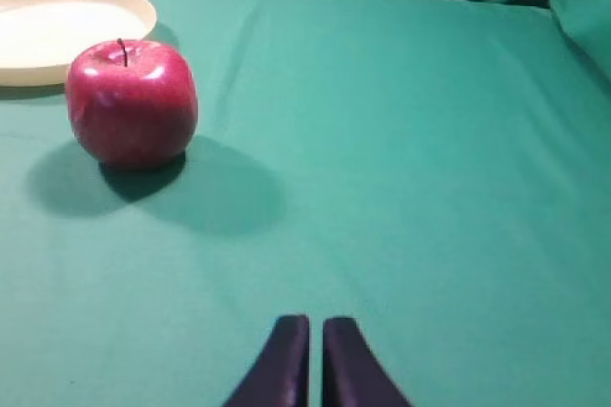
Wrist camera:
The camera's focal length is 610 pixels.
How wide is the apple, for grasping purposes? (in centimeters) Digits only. 7.2
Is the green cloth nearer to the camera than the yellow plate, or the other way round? green cloth
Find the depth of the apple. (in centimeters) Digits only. 34.0
